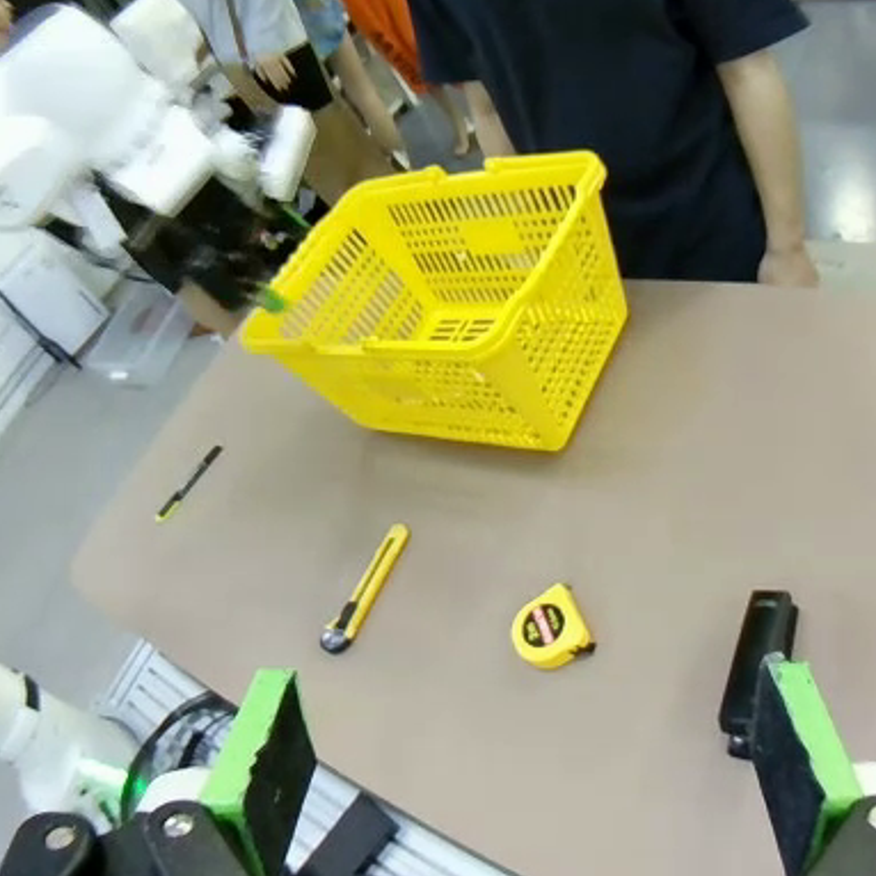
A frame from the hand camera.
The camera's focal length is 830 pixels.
Which would the camera see as farther away: the yellow basket located at x=458, y=312 or the tape measure located at x=550, y=632? Answer: The yellow basket.
Quick check: width of the tape measure located at x=550, y=632? Answer: About 6.0 centimeters.
